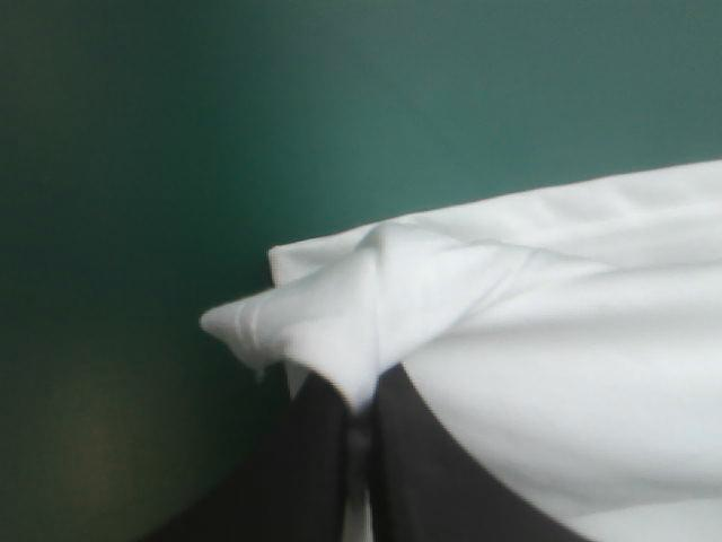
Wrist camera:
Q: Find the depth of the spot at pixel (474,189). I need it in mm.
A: 185 mm.
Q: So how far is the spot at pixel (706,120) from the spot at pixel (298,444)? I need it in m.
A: 0.18 m.
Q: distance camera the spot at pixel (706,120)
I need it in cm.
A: 19 cm.
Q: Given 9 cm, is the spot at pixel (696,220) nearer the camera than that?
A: No.
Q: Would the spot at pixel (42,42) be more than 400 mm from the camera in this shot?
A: No.
